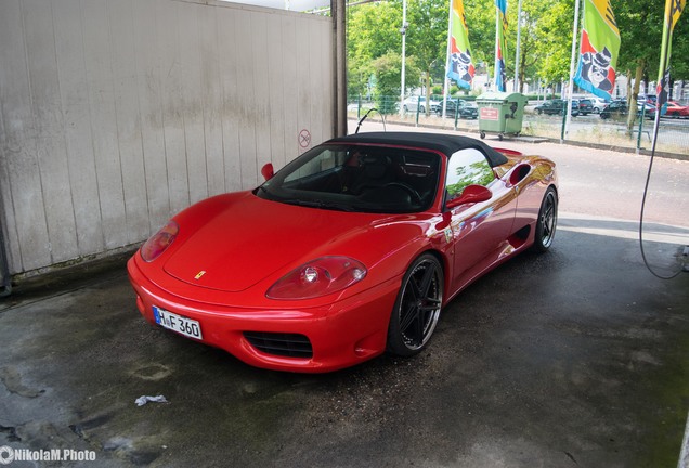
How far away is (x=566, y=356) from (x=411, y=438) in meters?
1.38

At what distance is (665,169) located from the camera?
1302 centimetres

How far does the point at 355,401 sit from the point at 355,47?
3834 centimetres

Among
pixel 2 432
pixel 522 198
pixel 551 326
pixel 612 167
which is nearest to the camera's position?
pixel 2 432

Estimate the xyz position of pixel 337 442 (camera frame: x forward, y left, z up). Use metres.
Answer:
(2.73, 0.03, -0.98)

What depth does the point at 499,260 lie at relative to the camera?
15.8ft

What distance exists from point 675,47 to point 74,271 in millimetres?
18021

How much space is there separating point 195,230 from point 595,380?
8.51 feet

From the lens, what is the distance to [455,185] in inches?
162

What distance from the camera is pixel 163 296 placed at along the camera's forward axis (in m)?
3.15

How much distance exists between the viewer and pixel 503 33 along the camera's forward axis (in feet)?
70.8

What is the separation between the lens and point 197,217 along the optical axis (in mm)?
3961

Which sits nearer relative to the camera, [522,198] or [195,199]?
[522,198]

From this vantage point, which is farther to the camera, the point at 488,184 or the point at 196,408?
the point at 488,184

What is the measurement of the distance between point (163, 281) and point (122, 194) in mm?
2648

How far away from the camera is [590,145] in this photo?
17.4 metres

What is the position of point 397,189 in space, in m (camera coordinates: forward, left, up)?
(3.96, -0.36, 0.31)

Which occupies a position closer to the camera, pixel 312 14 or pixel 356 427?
pixel 356 427

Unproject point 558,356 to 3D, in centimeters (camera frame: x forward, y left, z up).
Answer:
(361, -134, -77)

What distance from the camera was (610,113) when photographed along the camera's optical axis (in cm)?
1908

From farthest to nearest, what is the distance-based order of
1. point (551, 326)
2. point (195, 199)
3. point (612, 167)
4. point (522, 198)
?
point (612, 167) > point (195, 199) > point (522, 198) > point (551, 326)

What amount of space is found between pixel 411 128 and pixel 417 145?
21.0 meters

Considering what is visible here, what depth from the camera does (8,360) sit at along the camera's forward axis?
11.5 ft
